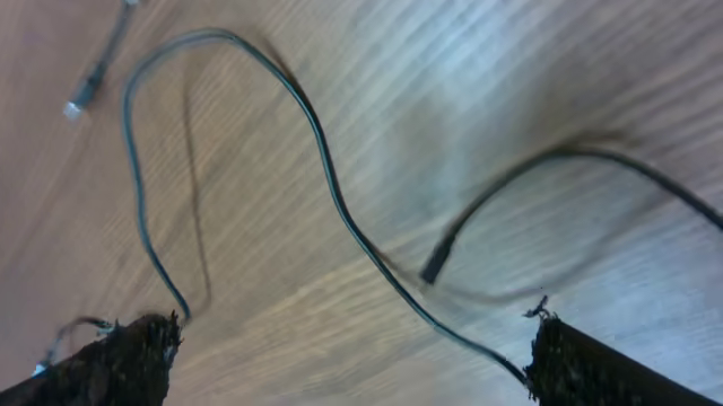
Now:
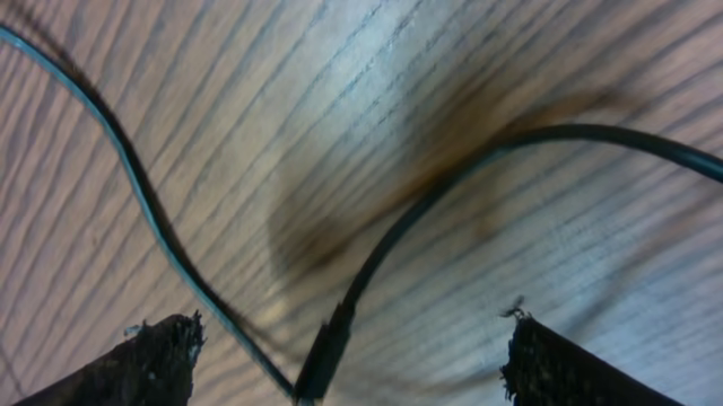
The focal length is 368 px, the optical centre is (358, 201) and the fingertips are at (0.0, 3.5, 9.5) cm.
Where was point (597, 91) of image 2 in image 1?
[610, 131]
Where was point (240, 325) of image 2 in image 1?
[371, 251]
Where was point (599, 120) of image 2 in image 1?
[610, 147]
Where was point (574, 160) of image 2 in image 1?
[592, 168]
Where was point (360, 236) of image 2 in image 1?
[459, 199]
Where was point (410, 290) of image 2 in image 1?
[483, 235]
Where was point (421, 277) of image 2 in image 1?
[490, 228]
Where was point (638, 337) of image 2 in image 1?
[620, 276]
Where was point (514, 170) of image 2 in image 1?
[557, 170]
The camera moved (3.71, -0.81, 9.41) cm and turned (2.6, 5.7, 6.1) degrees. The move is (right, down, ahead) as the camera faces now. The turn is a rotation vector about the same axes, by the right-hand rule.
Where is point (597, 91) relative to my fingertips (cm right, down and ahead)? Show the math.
In image 1: (610, 131)
Lens distortion: small
Without the rotation = (610, 131) rotated by (-2.6, -5.7, -6.1) degrees = (550, 129)
Shift in x = 550 - 597 = -47 px
Pixels from centre = 550 - 358 = 192 px
Depth = (focal length × move right - pixels from centre × move ahead) / shift = (368 × 3.71 - 192 × 9.41) / (-47) = (1365.28 - 1806.72) / (-47) = -441.44 / (-47) = 9.4 cm
Right of the camera = (x - centre x) × depth / focal length = (597 - 358) × 9.4 / 368 = 6.1 cm
Down from the camera = (y - centre y) × depth / focal length = (91 - 201) × 9.4 / 368 = -2.8 cm
Offset = (right, down, depth) - fingertips = (6.1, -2.8, 9.4) - (0.0, 3.5, 9.5) = (6.1, -6.3, -0.1) cm
Is that point where the fingertips would close? no
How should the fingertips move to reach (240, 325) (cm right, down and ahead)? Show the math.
In image 1: (371, 251)
Lens distortion: small
Without the rotation = (371, 251) rotated by (-2.6, -5.7, -6.1) degrees = (341, 268)
Shift in x = 341 - 240 = 101 px
Pixels from centre = 341 - 358 = -17 px
Depth = (focal length × move right - pixels from centre × move ahead) / shift = (368 × 3.71 - (-17) × 9.41) / 101 = (1365.28 - (-159.97)) / 101 = 1525.25 / 101 = 15.1 cm
Right of the camera = (x - centre x) × depth / focal length = (240 - 358) × 15.1 / 368 = -4.8 cm
Down from the camera = (y - centre y) × depth / focal length = (325 - 201) × 15.1 / 368 = 5.1 cm
Offset = (right, down, depth) - fingertips = (-4.8, 5.1, 15.1) - (0.0, 3.5, 9.5) = (-4.8, 1.6, 5.6) cm
Is that point where the fingertips would close? no
